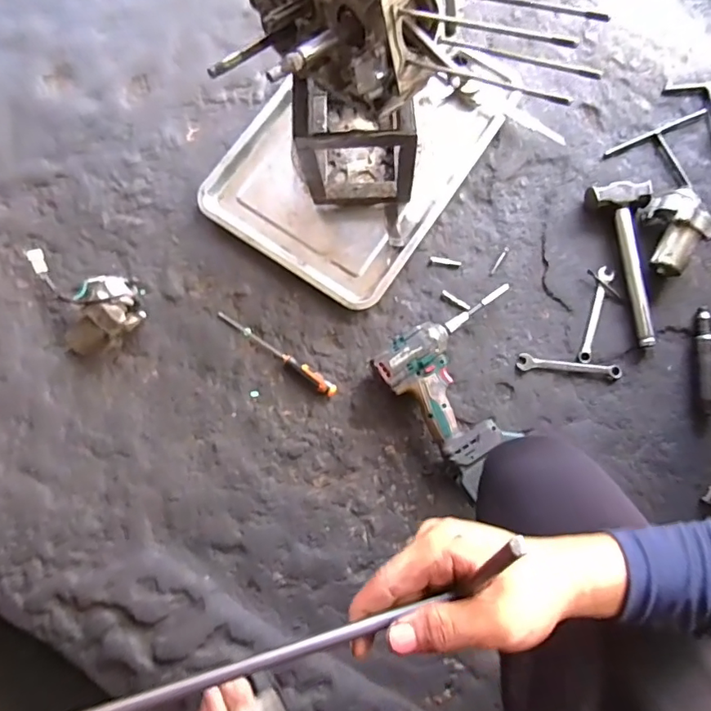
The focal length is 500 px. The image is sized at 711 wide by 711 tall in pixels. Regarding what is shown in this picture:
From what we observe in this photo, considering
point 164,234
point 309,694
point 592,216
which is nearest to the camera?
point 309,694

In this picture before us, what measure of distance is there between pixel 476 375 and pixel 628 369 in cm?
23.5

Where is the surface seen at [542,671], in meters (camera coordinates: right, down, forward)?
(0.160, 0.267, 0.424)

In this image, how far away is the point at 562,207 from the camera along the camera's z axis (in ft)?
2.60

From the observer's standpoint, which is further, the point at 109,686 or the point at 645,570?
the point at 109,686

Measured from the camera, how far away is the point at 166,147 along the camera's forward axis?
2.872 ft

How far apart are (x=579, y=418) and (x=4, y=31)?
1181 mm

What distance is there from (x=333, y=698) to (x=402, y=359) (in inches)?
17.92

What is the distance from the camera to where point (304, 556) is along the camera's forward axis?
0.74 metres

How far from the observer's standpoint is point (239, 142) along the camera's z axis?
0.85 meters

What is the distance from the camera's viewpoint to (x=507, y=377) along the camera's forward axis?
75.4 centimetres

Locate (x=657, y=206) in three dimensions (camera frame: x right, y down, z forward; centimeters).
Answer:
(48.1, -23.7, 74.8)

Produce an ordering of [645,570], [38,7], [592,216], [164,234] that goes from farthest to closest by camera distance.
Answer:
1. [38,7]
2. [164,234]
3. [592,216]
4. [645,570]

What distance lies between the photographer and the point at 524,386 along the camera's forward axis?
0.75 meters

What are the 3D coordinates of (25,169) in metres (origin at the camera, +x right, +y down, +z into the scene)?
(-0.544, -0.313, 0.887)

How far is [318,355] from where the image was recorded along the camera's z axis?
800 mm

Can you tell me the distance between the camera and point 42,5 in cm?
94.1

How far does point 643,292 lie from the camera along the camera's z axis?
28.77 inches

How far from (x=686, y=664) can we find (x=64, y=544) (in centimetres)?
76.0

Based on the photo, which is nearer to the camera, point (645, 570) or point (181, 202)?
point (645, 570)

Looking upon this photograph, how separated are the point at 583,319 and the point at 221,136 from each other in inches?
26.36

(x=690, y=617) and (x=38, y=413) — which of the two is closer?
(x=690, y=617)

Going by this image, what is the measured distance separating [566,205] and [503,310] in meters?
0.21
